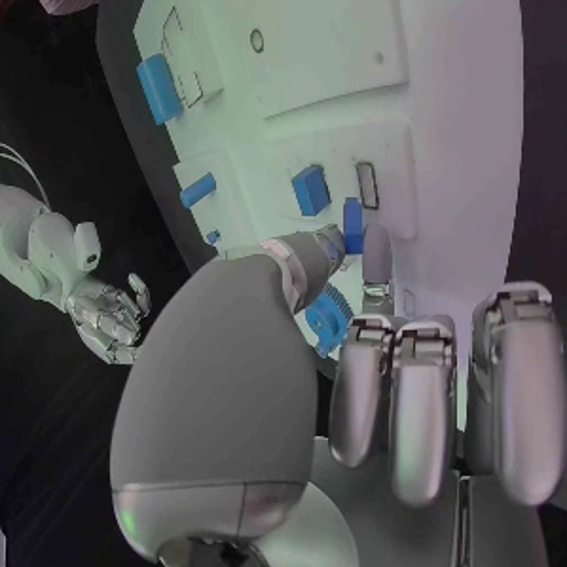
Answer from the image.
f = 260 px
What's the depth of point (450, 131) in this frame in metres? 0.09
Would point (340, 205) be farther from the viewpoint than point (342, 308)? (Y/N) N
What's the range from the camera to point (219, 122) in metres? 0.22
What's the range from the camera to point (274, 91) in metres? 0.15
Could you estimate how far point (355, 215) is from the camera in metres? 0.13
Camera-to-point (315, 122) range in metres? 0.15
